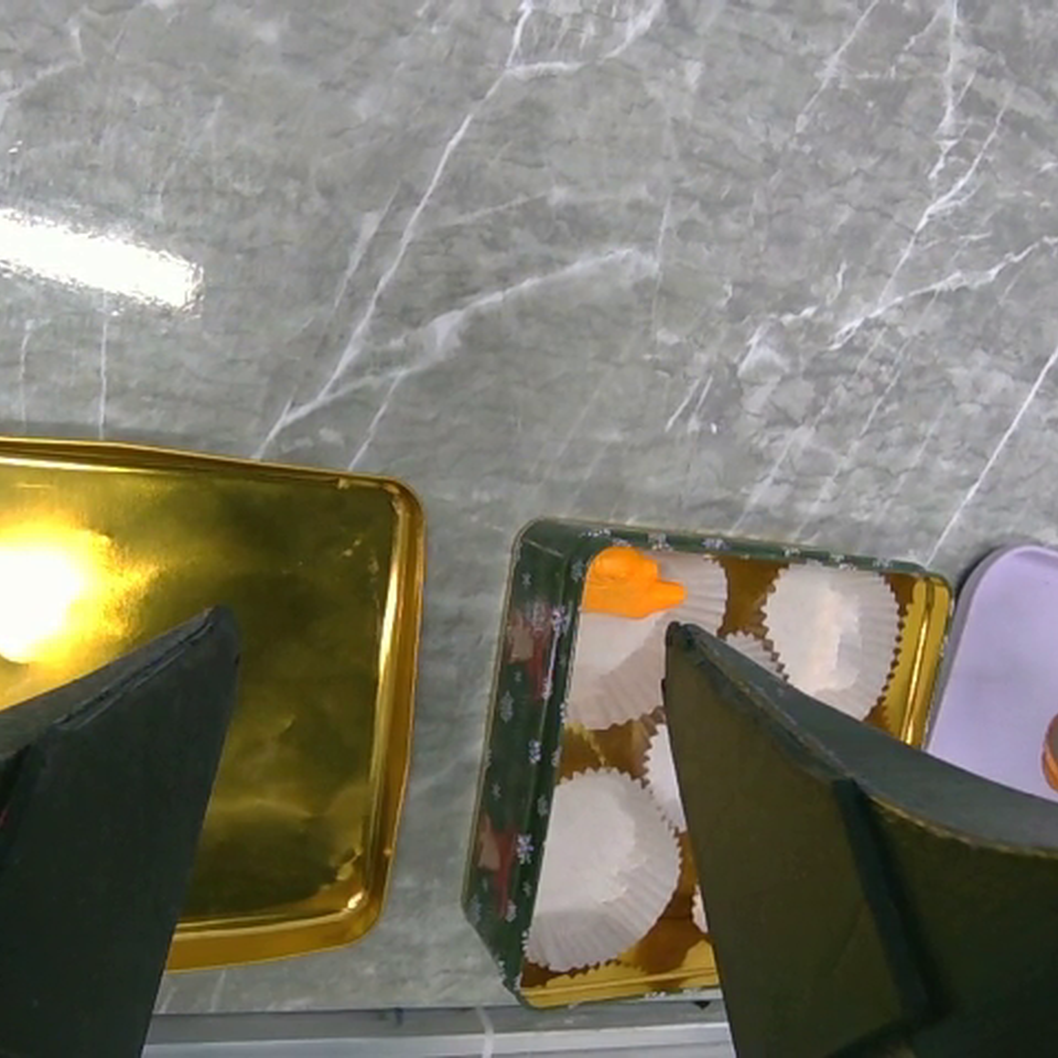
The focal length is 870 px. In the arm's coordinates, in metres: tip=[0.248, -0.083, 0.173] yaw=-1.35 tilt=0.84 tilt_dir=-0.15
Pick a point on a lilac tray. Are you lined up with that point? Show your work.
Lilac tray: pixel (1017, 662)
Going straight down, the gripper lands at: (291, 536)
Gap right in the picture ≈ 0.362 m
Gap up in the picture ≈ -0.075 m
Picture right, in the arm's axes = (cos(yaw), sin(yaw)) = (cos(-1.35), sin(-1.35)) = (0.219, -0.976)
Picture up, in the arm's axes = (-sin(yaw), cos(yaw)) = (0.976, 0.219)
Move = gap right × picture right + gap up × picture up = 0.362 × (0.219, -0.976) + (-0.075) × (0.976, 0.219) = (0.006, -0.370) m
New position = tip + move = (0.248, -0.083) + (0.006, -0.370) = (0.254, -0.453) m
Distance to move = √(0.006² + (-0.370)²) = 0.370 m
Lined up (within 0.02 m)? 0.370 ≥ 0.02, so no
